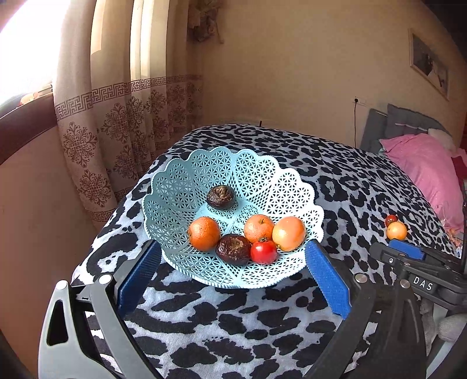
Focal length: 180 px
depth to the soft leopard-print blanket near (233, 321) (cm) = 14.0
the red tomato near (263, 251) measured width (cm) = 2.9
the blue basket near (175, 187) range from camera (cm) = 24.3
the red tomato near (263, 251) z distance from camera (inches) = 7.0
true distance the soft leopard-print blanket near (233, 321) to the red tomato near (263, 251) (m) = 0.079
